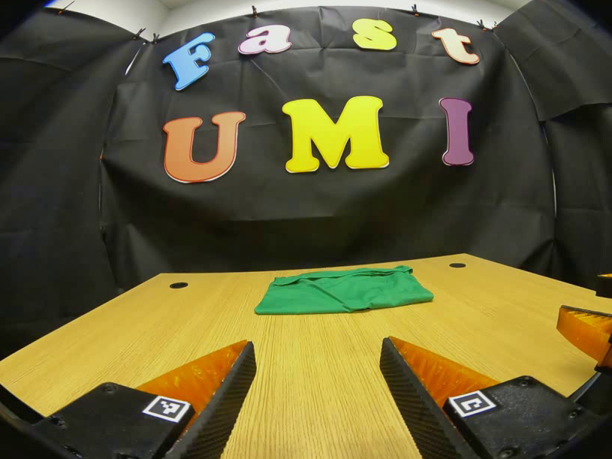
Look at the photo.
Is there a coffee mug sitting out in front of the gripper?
No, there is no coffee mug in view.
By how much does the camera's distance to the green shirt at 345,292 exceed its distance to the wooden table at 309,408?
280 mm
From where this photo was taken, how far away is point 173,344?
272 mm
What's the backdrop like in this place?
Black sheeting hangs across the back, decorated with big colourful letters.
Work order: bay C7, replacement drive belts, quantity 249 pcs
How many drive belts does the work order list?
249 pcs
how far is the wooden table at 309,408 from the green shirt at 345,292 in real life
294 mm
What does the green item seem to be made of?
Fabric
